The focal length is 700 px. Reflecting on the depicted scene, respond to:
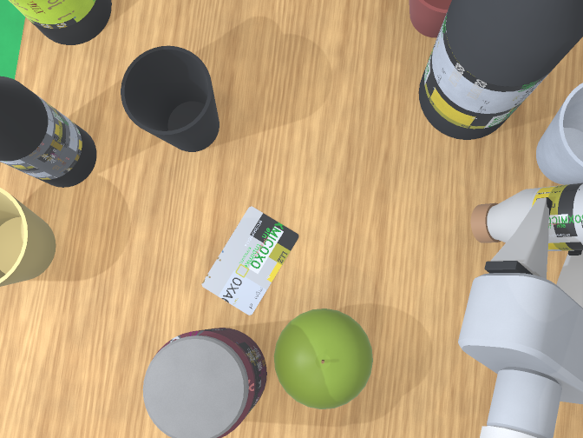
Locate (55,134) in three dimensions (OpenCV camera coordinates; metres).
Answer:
(-0.188, -0.068, 0.566)

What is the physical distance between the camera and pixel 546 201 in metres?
0.470

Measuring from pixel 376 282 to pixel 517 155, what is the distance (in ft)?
0.577

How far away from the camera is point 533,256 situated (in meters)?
0.437

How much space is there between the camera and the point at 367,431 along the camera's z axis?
617 millimetres

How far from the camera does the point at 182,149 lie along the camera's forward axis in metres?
0.650

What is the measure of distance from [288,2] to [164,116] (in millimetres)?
162

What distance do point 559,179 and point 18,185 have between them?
49.4 centimetres

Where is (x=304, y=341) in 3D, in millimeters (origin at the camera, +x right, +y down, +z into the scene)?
(11, 98, 559)

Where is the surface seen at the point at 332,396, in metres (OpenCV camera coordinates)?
(0.033, 0.141, 0.558)

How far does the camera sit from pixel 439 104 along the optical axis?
59.2 cm

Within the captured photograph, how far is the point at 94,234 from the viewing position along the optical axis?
0.653 metres

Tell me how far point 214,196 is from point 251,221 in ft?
0.135

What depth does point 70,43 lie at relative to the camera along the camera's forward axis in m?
0.673

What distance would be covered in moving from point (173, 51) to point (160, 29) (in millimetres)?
126

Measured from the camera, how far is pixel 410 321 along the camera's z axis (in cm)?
62.7

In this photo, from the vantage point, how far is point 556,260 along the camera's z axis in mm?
627
